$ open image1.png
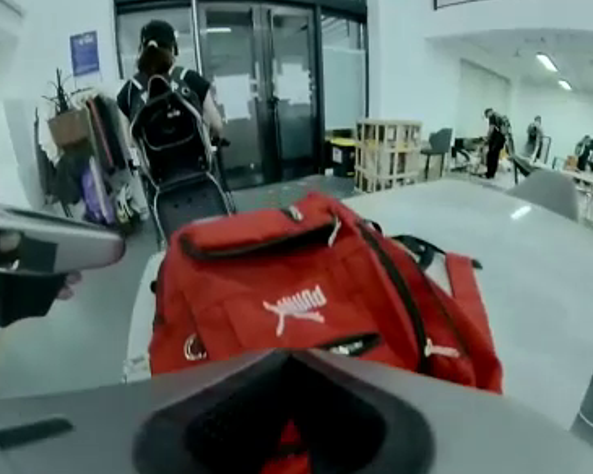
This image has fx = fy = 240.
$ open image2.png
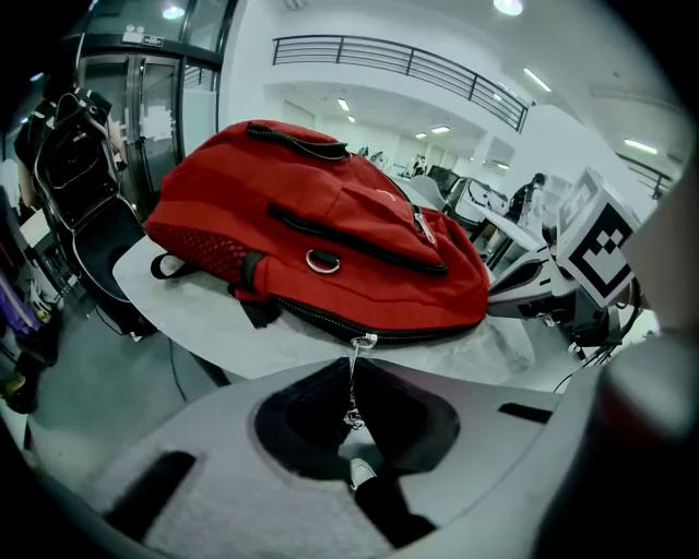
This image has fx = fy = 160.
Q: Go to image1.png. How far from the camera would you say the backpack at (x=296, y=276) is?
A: Estimated at 0.30 meters.
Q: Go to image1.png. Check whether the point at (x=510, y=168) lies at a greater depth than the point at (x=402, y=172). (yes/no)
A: Yes.
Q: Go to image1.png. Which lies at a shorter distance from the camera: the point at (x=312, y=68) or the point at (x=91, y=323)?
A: The point at (x=91, y=323) is the nearer one.
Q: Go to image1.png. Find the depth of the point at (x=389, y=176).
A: It's 2.57 meters away.
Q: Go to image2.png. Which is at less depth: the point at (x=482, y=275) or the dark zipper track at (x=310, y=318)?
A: That would be the dark zipper track at (x=310, y=318).
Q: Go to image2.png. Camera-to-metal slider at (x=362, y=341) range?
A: I'd estimate 0.13 meters.
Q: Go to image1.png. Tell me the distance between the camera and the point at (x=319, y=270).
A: Somewhere near 0.30 meters.
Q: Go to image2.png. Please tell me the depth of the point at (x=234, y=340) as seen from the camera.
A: The depth is 0.11 meters.
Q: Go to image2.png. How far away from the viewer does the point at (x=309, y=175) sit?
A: About 0.13 meters from the camera.
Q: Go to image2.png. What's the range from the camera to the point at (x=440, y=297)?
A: About 0.16 meters.
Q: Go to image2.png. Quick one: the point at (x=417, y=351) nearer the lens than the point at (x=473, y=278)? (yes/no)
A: Yes.
